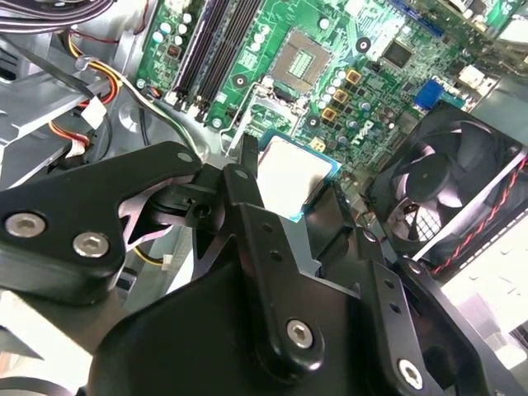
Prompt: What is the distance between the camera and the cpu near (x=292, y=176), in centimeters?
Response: around 14.8 cm

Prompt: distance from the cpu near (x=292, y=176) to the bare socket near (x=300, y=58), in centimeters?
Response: around 16.2 cm

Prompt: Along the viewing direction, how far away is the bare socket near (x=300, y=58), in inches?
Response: around 10.6 in

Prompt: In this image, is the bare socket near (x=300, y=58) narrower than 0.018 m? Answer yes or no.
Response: no

